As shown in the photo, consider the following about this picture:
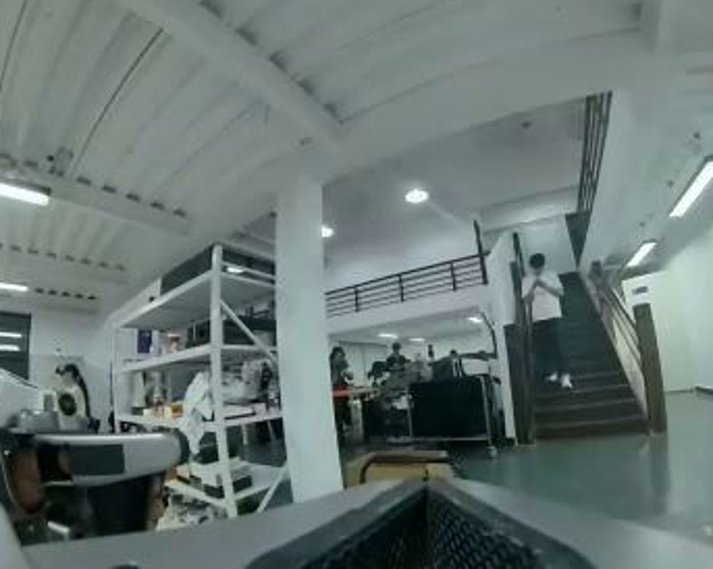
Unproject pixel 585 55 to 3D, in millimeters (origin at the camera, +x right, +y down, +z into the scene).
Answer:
(1186, -1364, 1295)

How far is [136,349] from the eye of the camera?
569.7cm

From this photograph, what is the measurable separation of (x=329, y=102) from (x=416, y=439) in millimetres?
3083

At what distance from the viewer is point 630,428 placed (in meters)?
2.12

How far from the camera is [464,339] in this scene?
7.74 metres

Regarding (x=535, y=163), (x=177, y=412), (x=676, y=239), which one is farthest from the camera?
(x=535, y=163)

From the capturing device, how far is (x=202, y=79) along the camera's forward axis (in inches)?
67.58

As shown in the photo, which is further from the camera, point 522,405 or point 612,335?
point 612,335

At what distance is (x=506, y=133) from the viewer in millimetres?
5812

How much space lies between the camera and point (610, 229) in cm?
327.8

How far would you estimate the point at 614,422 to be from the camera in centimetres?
226.6

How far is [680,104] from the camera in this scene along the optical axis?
1417 mm

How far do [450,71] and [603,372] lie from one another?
146.01 inches

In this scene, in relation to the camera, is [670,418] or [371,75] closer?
[371,75]

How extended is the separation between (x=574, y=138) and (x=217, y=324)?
24.781 ft

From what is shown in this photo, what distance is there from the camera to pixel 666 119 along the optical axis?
150.0cm

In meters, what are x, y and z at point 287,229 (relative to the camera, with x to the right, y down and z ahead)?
(-0.474, -0.379, 2.208)

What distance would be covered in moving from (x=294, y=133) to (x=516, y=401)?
3.14m

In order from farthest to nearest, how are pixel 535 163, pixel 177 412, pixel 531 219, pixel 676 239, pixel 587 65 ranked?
pixel 531 219 > pixel 535 163 > pixel 676 239 > pixel 177 412 > pixel 587 65

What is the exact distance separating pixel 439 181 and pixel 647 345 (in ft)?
20.24

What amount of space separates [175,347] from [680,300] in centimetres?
613.6

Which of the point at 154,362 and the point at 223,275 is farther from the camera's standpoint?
the point at 154,362

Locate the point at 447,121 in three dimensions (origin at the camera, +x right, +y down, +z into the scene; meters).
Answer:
(0.509, -0.998, 1.758)
